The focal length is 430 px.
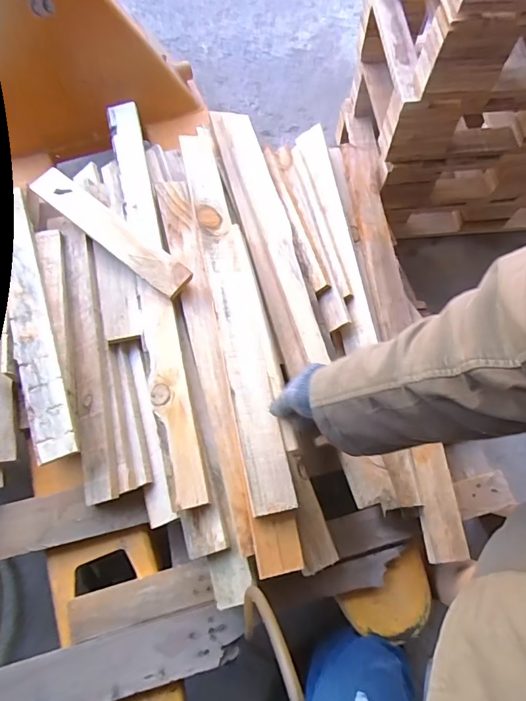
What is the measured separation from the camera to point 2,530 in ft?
2.20

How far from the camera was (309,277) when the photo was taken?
0.78 m

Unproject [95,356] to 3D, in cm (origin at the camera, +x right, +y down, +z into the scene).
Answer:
(-28.0, 1.0, 72.3)

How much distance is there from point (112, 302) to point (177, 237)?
164mm

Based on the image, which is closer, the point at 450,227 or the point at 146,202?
the point at 146,202

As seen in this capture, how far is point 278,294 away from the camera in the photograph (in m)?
0.76

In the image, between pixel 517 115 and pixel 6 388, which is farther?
pixel 517 115

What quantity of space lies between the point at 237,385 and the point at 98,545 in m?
0.34

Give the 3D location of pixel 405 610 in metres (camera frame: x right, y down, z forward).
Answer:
(0.212, 0.388, 0.648)

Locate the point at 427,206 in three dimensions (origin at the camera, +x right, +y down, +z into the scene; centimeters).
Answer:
(37.8, -33.1, 99.9)

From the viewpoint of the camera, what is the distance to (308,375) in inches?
21.80

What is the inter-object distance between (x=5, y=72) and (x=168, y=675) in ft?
3.55

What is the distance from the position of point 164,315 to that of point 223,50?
1026mm

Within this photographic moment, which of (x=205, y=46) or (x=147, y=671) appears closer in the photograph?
(x=147, y=671)

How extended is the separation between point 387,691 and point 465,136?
94.3 centimetres

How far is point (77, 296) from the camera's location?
2.528 feet

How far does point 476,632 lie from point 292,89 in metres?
1.35

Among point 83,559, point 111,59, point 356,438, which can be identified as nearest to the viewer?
point 356,438

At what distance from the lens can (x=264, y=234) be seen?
31.93 inches

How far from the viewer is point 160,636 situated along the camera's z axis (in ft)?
2.05

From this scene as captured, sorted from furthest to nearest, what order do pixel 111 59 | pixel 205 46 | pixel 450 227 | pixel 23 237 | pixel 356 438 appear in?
1. pixel 205 46
2. pixel 450 227
3. pixel 111 59
4. pixel 23 237
5. pixel 356 438

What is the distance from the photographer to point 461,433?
39.1cm

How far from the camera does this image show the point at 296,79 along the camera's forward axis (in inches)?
49.88
